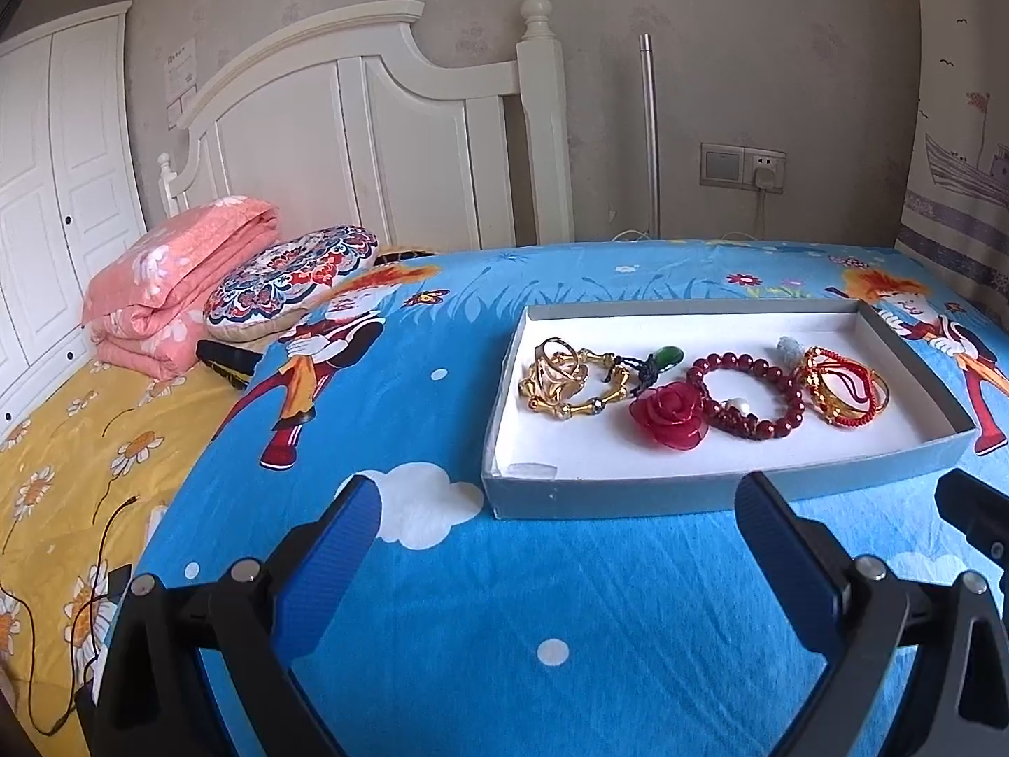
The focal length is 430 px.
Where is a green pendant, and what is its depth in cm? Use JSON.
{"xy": [666, 357], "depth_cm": 30.2}
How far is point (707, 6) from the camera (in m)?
0.589
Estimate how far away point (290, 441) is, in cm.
26.3
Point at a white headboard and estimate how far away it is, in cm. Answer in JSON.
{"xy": [332, 120], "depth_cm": 82.7}
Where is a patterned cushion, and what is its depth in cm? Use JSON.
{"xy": [278, 284], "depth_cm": 60.0}
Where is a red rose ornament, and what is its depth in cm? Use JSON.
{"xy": [670, 414], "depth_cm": 23.0}
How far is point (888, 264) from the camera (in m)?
0.472
